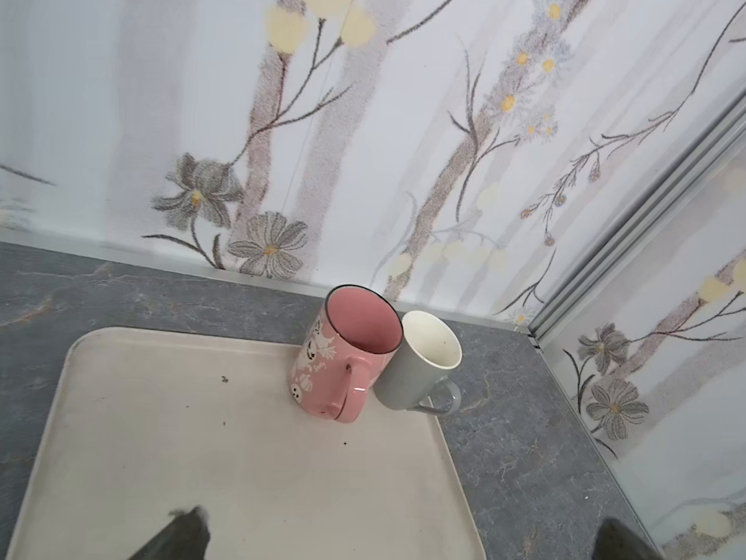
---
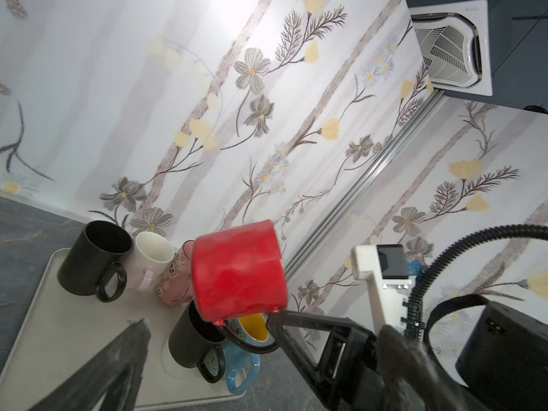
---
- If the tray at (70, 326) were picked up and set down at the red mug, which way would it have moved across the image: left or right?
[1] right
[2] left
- [1] right
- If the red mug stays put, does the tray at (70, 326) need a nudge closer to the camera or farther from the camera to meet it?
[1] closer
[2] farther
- [1] closer
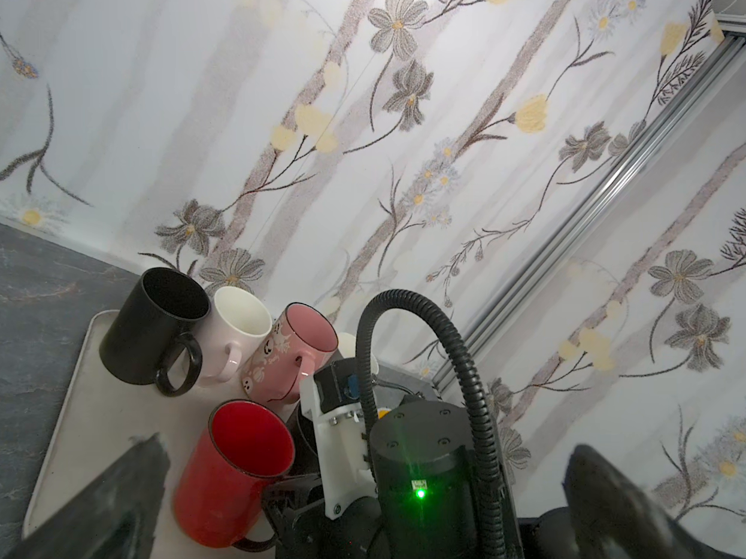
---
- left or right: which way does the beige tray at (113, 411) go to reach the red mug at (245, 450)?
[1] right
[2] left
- [1] right
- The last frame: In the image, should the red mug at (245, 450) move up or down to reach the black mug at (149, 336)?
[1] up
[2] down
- [1] up
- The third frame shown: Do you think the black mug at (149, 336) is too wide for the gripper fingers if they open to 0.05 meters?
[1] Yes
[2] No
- [1] Yes
